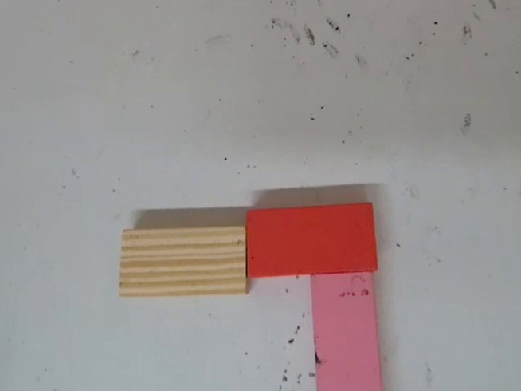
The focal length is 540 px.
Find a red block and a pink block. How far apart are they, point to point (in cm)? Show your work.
Red block: at (313, 240), depth ≈ 25.8 cm
Pink block: at (350, 390), depth ≈ 24.1 cm
Gap across the image ≈ 6.2 cm
Depth gap = 25.8 − 24.1 = 1.7 cm
Distance = √(gap across the image² + depth gap²) = √(6.2² + 1.7²) = 6.4 cm
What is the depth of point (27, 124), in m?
0.300
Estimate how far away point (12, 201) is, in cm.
28.9
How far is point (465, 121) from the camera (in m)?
0.288
